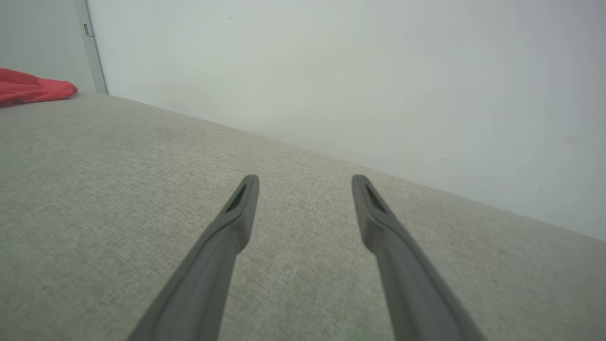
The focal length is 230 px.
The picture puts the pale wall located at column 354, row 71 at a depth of 42.8 cm.
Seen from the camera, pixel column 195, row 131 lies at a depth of 31.1 cm.
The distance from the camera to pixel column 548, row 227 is 22.2 cm.
